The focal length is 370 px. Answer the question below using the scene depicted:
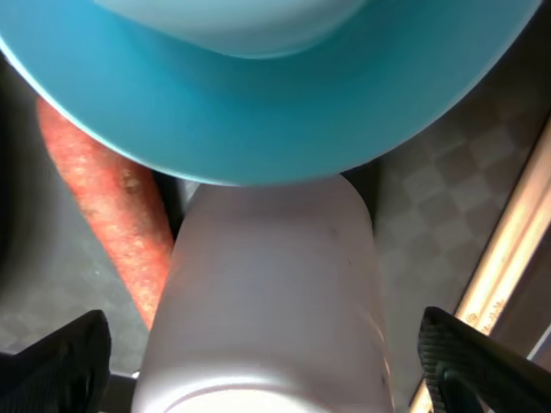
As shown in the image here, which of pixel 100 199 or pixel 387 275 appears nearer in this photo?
pixel 100 199

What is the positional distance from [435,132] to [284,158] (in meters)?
0.07

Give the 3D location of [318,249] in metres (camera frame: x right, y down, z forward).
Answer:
(0.011, 0.011, 0.095)

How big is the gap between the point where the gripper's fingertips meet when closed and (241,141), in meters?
0.05

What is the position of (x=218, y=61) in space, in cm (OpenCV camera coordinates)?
(-1.8, -4.5, 11.5)

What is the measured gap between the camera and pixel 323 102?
0.10 meters

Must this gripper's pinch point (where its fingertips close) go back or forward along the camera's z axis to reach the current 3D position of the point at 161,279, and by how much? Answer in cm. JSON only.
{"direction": "forward", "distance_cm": 4.3}

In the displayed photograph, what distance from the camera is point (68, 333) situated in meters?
0.08

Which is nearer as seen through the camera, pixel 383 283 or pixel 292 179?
pixel 292 179

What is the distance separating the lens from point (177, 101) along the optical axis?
0.10 meters

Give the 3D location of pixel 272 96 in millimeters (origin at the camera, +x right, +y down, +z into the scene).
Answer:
(-1, -32, 109)

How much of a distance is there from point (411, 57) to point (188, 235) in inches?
3.07

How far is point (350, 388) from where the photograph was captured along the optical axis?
7.1cm

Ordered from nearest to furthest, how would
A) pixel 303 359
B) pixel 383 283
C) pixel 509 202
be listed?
pixel 303 359 → pixel 509 202 → pixel 383 283

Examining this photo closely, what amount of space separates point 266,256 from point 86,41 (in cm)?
7.0

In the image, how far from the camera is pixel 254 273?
85 millimetres

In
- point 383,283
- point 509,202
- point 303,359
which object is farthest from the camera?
point 383,283

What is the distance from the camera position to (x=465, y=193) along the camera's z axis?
0.458 ft

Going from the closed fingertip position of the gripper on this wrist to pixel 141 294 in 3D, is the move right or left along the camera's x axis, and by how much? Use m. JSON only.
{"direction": "left", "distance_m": 0.046}

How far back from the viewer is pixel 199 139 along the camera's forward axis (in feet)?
0.32

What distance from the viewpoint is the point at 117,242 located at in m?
0.13

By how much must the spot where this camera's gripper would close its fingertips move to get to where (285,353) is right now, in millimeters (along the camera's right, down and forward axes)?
(7, -7, -25)

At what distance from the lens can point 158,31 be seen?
10.9 centimetres

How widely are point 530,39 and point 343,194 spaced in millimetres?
73

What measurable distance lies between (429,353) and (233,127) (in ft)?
0.25

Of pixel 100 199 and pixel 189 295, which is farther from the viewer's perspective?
pixel 100 199

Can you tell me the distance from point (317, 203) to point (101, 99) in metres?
0.07
